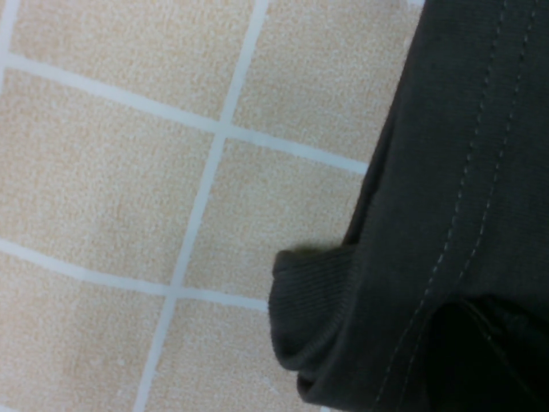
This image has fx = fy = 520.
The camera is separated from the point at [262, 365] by 0.13 m.
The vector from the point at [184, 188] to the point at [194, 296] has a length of 0.03 m.
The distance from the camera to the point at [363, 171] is 0.12 m.
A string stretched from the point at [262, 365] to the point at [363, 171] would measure 0.05 m.
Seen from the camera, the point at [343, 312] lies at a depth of 0.11 m.
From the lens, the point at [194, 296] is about 0.12 m away.
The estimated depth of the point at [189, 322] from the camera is 0.12 m.
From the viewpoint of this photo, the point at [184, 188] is 0.12 m away.
